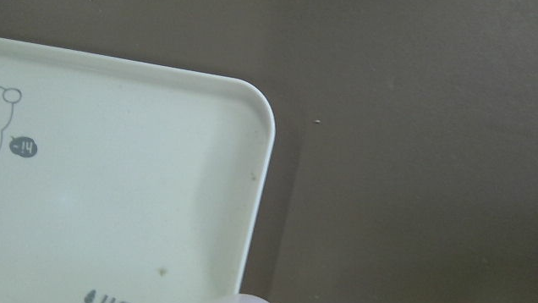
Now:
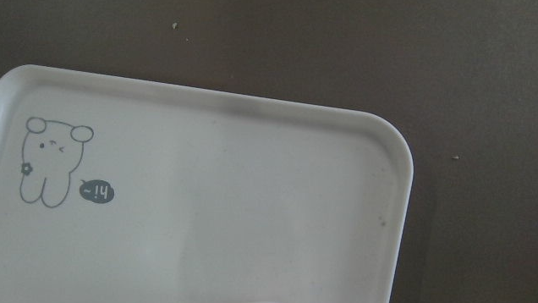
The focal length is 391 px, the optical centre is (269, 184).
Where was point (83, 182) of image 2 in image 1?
[12, 138]
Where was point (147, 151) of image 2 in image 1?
[64, 111]
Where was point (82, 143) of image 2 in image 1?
[12, 104]
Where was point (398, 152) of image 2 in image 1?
[265, 115]
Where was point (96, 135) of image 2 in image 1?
[24, 97]
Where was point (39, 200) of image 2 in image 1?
out of view
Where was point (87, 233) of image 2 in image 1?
[16, 183]
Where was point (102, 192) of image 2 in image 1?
[28, 148]
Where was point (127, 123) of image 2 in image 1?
[48, 87]
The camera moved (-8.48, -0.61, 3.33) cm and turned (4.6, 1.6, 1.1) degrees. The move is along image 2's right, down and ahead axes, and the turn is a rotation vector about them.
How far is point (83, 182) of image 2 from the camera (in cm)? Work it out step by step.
Match in image 1: (12, 138)
Lens distortion: small
Corrected for the turn = (12, 138) rotated by (-4.6, -1.6, -1.1) degrees = (-3, 174)
Shift in x = -3 - 83 = -86 px
Pixels from centre = -3 - 269 = -272 px
Depth = (focal length · move right - pixels from centre · move ahead) / shift = (391 · (-8.48) - (-272) · 3.33) / (-86) = (-3315.68 - (-905.76)) / (-86) = -2409.92 / (-86) = 28.0 cm
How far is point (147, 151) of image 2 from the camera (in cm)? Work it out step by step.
Match in image 1: (64, 111)
Lens distortion: small
Corrected for the turn = (64, 111) rotated by (-4.6, -1.6, -1.1) degrees = (51, 146)
Shift in x = 51 - 147 = -96 px
Pixels from centre = 51 - 269 = -218 px
Depth = (focal length · move right - pixels from centre · move ahead) / shift = (391 · (-8.48) - (-218) · 3.33) / (-96) = (-3315.68 - (-725.94)) / (-96) = -2589.74 / (-96) = 27.0 cm
